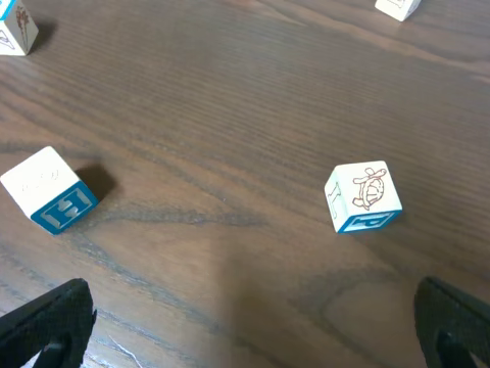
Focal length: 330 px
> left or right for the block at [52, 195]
left
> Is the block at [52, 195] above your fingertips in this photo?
yes
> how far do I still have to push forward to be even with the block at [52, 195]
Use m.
0.076 metres
